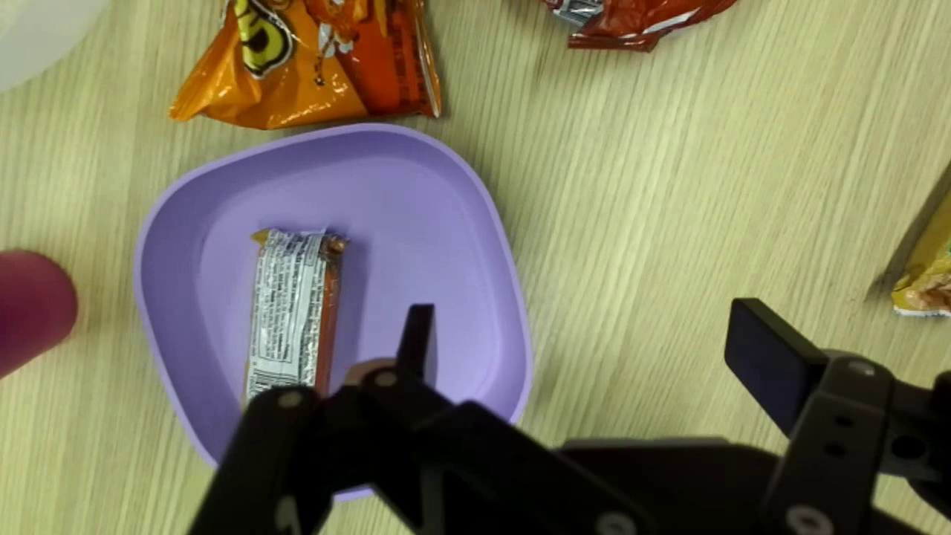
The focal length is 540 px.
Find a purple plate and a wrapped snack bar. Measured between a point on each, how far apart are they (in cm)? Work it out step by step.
Purple plate: pixel (423, 194), depth ≈ 28.5 cm
Wrapped snack bar: pixel (289, 312), depth ≈ 26.6 cm
Gap in the image plane ≈ 8.8 cm
Depth gap = 28.5 − 26.6 = 1.9 cm
Distance = √(gap in the image plane² + depth gap²) = √(8.8² + 1.9²) = 9.0 cm
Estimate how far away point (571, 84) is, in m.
0.28
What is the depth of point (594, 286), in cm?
29.7
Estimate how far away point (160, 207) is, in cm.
25.8
